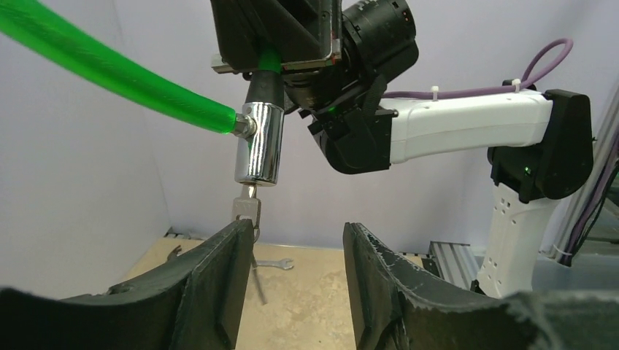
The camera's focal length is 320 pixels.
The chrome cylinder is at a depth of 0.151 m.
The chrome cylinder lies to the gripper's left.
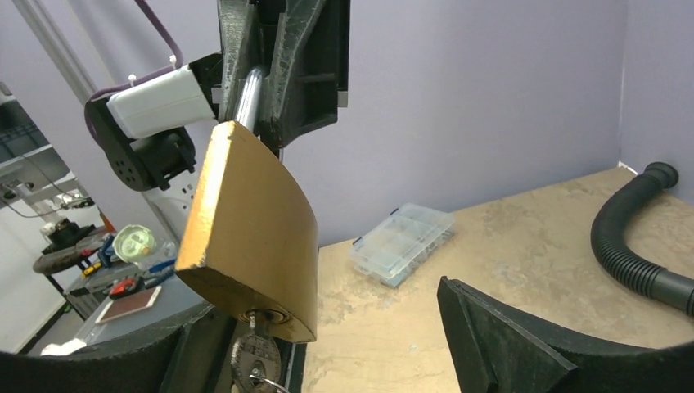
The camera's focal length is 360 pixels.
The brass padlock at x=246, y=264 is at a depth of 0.094 m.
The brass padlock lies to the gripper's left.
